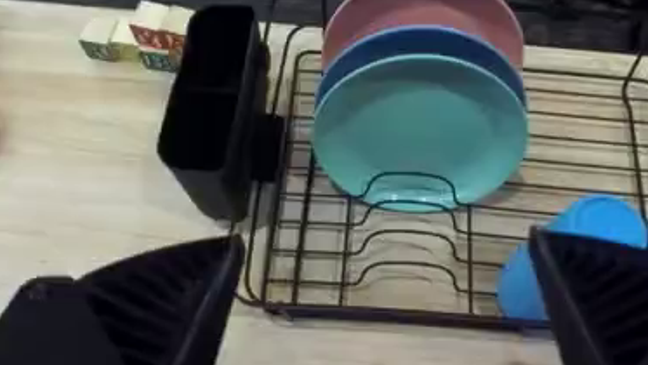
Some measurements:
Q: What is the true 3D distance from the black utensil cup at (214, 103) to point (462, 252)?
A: 25.0 cm
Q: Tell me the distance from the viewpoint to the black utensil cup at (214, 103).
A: 52.2 cm
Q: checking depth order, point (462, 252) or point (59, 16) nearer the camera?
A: point (462, 252)
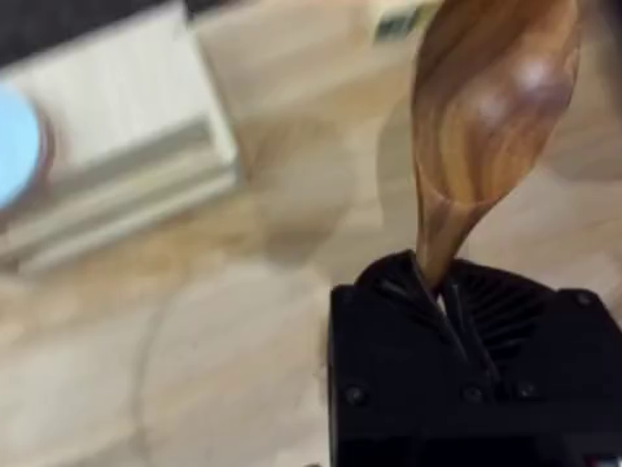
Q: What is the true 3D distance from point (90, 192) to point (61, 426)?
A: 16.5 cm
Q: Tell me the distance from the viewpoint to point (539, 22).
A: 17.6 cm
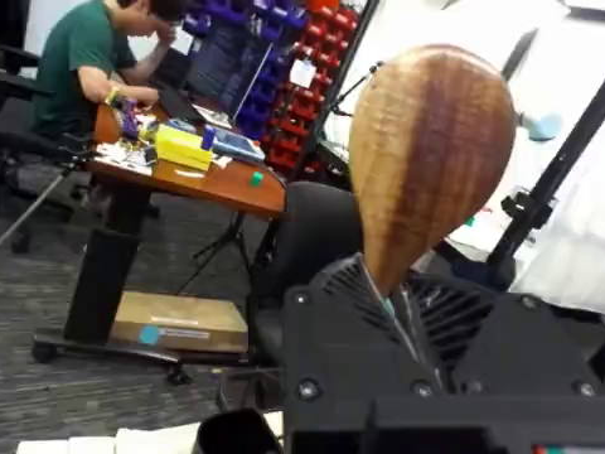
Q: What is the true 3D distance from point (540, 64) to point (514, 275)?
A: 110.1 cm
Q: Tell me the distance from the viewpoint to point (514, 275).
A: 146.7 cm
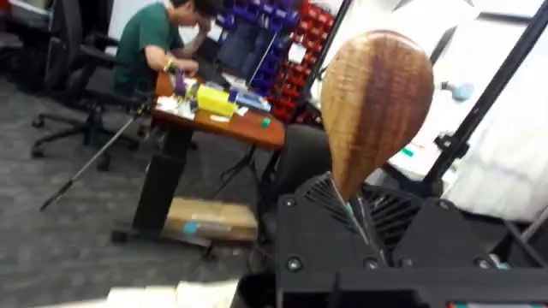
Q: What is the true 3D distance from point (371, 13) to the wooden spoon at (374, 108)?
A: 226.9 cm
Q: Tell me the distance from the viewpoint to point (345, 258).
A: 12.3 cm
